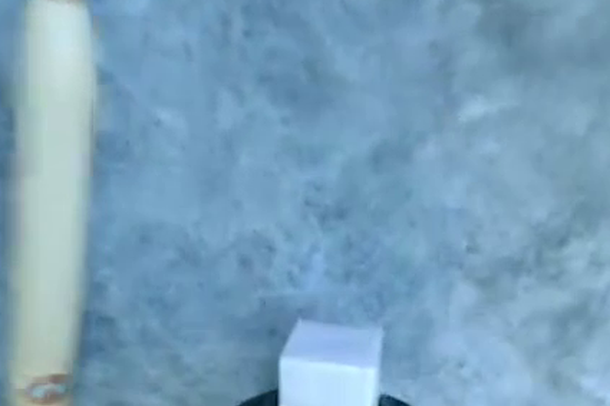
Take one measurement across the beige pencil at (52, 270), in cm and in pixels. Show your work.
Actual size ≈ 1.3 cm
Edge pixels: (8, 269), (84, 271)
Size in the image = √((84 − 8)² + (271 − 269)²) = 76 px
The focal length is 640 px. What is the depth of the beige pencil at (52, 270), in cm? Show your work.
Distance from the camera = focal length × actual size / size in the image = 640 × 1.3 / 76 = 10.9 cm
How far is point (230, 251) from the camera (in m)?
0.12
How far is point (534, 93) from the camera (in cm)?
10.4
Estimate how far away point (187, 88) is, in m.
0.10
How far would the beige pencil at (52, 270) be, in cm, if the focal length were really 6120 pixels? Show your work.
Distance from the camera = focal length × actual size / size in the image = 6120 × 1.3 / 76 = 104.7 cm
